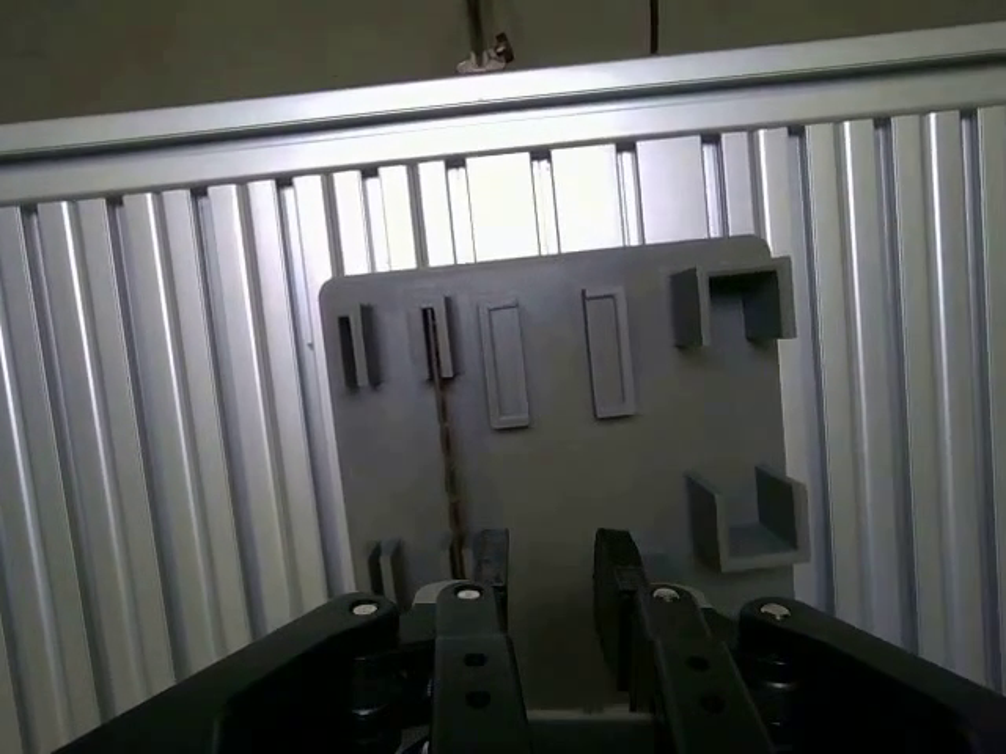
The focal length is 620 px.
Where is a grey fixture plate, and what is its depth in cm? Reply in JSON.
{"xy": [616, 404], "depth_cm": 27.7}
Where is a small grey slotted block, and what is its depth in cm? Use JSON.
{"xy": [777, 541], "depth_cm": 26.7}
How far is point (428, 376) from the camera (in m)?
0.278
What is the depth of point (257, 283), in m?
0.289
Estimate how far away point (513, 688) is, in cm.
8.2
